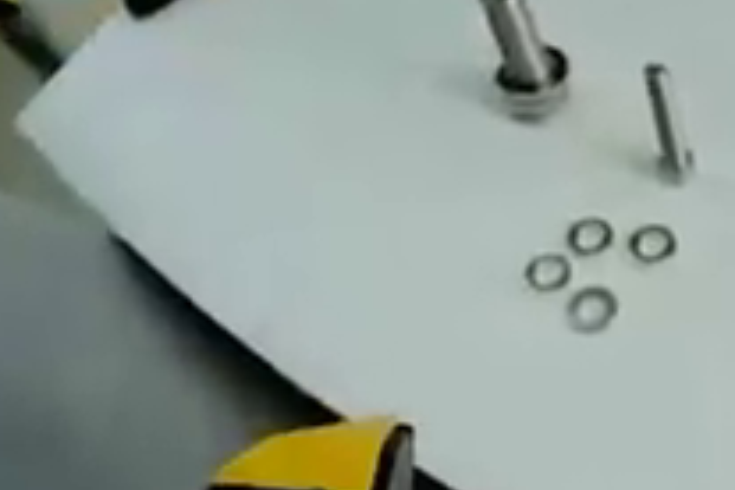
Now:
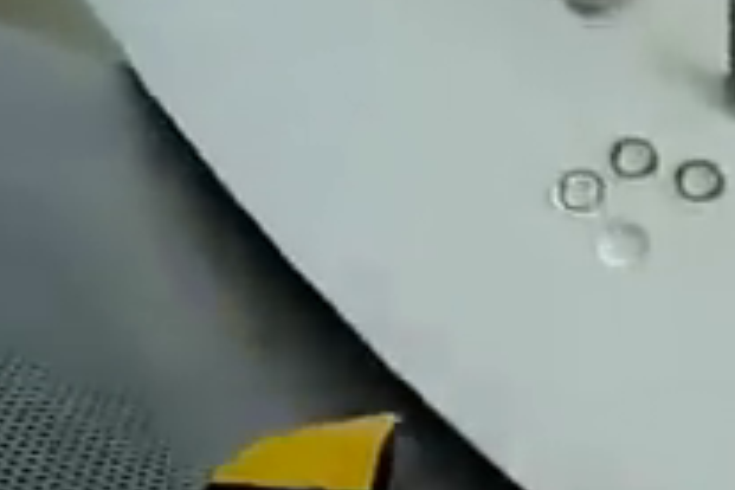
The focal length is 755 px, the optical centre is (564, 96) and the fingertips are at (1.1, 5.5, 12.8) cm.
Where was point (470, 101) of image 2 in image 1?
[433, 212]
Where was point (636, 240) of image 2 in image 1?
[604, 307]
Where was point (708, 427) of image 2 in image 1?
[697, 459]
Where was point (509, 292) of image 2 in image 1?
[495, 371]
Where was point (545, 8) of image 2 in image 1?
[486, 122]
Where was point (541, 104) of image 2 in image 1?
[494, 204]
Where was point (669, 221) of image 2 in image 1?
[631, 285]
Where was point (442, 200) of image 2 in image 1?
[420, 302]
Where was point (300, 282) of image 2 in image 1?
[290, 389]
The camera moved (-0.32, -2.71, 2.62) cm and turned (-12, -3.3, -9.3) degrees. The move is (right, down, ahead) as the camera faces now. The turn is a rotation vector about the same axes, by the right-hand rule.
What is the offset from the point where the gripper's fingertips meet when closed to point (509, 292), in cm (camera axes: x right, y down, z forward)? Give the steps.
Same point in image 1: (495, 371)
Lens distortion: too large to triangulate
Depth by eye ~ 25.8 cm
Right of the camera ~ -1.9 cm
Down from the camera ~ 6.9 cm
Offset = (right, down, depth) - fingertips = (-1.9, 6.9, 25.8) - (1.1, 5.5, 12.8) = (-3.0, 1.4, 13.0) cm
Between the fingers? no
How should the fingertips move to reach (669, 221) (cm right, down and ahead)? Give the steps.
Same point in image 1: (631, 285)
Lens distortion: small
Without the rotation = (631, 285) rotated by (12, 3.3, 9.3) degrees = (654, 136)
Disparity in y = 136 - 221 = -85 px
Pixels from centre = 136 - 96 = 40 px
Depth = (focal length * move down - pixels from centre * move ahead) / disparity = (755 * (-2.71) - 40 * 2.62) / (-85) = (-2046.05 - 104.8) / (-85) = -2150.85 / (-85) = 25.3 cm
Right of the camera = (x - centre x) * depth / focal length = (669 - 564) * 25.3 / 755 = 3.5 cm
Down from the camera = (y - centre y) * depth / focal length = (221 - 96) * 25.3 / 755 = 4.2 cm
Offset = (right, down, depth) - fingertips = (3.5, 4.2, 25.3) - (1.1, 5.5, 12.8) = (2.4, -1.3, 12.5) cm
Between the fingers? no
